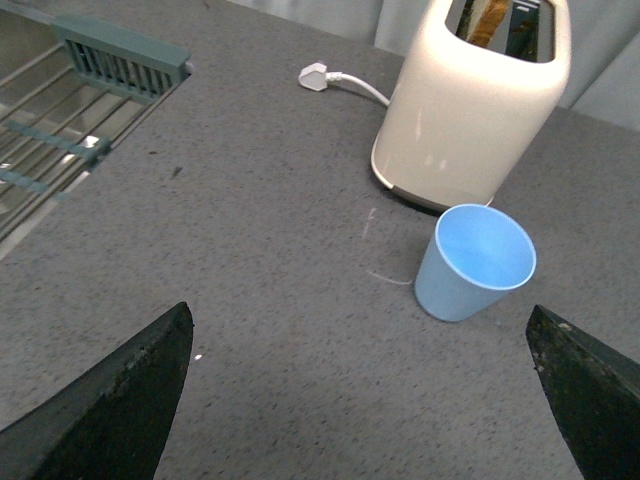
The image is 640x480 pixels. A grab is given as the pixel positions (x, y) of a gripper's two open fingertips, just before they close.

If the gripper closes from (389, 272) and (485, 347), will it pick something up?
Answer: No

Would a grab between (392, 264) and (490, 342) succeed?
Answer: No

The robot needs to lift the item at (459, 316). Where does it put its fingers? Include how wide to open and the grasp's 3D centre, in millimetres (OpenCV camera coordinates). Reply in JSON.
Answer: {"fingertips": [[423, 231], [519, 298]], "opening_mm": 90, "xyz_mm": [121, 14, 322]}

